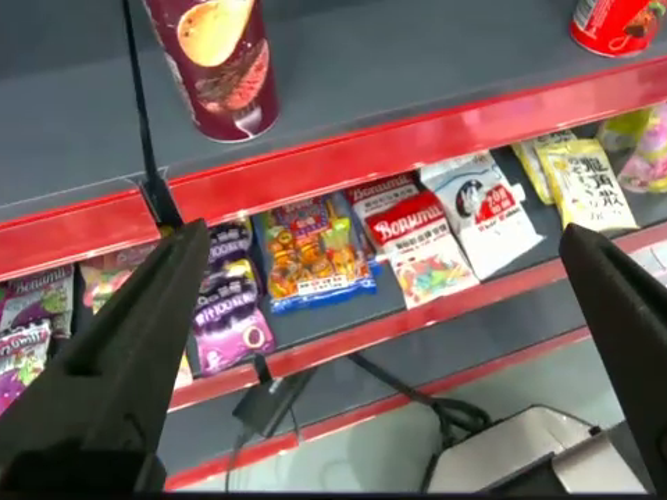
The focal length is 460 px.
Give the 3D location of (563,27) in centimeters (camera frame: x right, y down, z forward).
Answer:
(19.9, -19.3, 38.4)

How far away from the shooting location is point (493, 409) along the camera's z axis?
1.115 m

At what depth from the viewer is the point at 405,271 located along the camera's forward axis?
0.714 metres

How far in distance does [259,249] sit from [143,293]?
65.5cm

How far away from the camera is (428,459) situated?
1.049 m

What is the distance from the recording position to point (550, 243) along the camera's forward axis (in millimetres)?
755

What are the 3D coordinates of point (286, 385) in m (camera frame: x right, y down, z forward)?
(-0.103, 0.305, 1.014)

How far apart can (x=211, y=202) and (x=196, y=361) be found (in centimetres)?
40.9

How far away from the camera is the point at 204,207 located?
0.328 m

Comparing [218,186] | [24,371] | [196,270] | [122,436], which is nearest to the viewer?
[122,436]

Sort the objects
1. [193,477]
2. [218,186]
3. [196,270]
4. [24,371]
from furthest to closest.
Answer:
[193,477] → [24,371] → [218,186] → [196,270]

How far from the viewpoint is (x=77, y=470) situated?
64 mm

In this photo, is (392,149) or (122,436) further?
(392,149)

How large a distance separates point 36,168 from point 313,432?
874mm

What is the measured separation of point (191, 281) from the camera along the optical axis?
0.111 m

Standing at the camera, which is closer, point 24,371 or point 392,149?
point 392,149

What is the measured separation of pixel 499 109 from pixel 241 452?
2.965ft

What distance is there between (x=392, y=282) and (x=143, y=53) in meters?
0.470

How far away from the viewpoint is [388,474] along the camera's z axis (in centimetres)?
103.8

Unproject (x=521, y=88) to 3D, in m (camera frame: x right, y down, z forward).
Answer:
(0.148, -0.127, 0.350)

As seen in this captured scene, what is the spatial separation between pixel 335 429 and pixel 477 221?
0.615 metres

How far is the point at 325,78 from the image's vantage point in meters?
0.359

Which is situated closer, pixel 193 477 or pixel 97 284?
pixel 97 284
